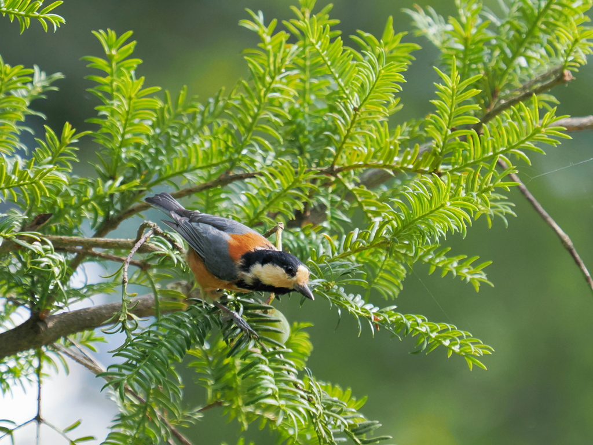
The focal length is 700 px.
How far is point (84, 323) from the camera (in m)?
0.39
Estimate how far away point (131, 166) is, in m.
0.43
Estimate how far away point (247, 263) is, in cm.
42.3
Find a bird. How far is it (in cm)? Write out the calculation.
Location: (232, 255)
Edge pixels: (145, 200), (314, 298)
Apparent span = √((314 - 145)² + (298 - 200)²) = 195 px
Actual span ≈ 12.0 cm
Depth = focal length × actual span / apparent span = 700 × 12.0 / 195 = 43.1 cm
